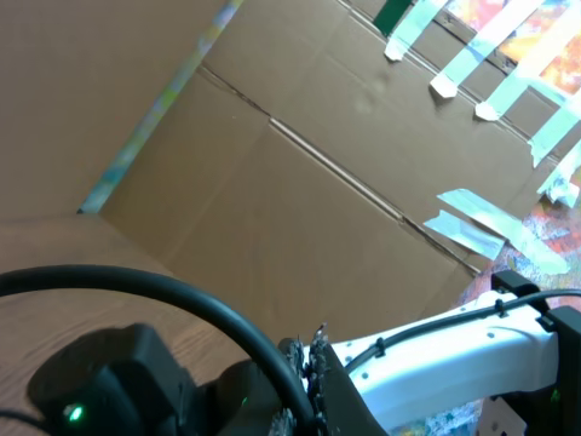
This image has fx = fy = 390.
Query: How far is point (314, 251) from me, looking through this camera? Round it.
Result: Point (314, 251) sits about 93 centimetres away.
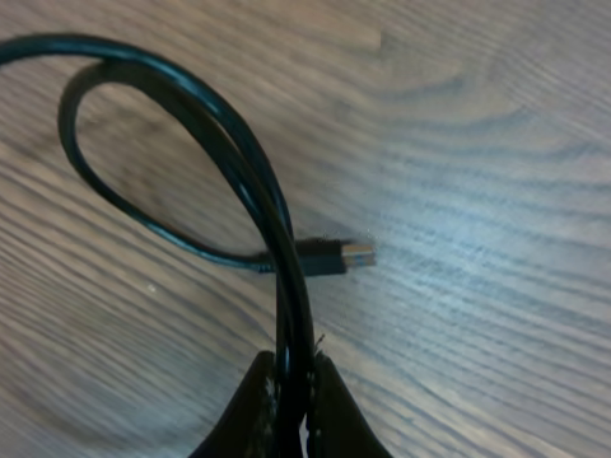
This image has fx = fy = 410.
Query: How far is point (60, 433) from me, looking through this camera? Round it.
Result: Point (60, 433) sits about 18 centimetres away.
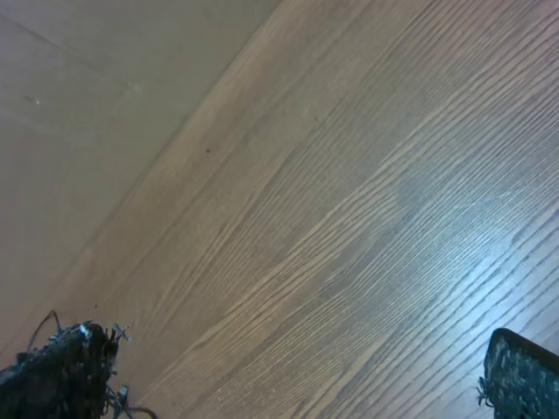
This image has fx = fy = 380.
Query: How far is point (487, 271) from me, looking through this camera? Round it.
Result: Point (487, 271) sits about 36 centimetres away.
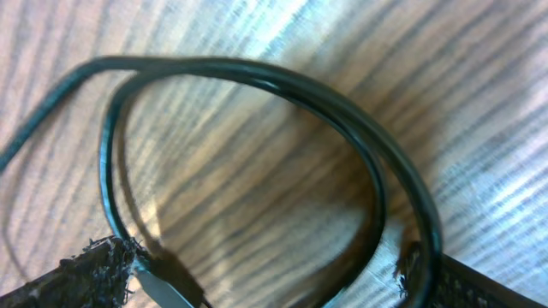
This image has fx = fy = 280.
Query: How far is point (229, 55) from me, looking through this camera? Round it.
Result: Point (229, 55) sits about 9 centimetres away.
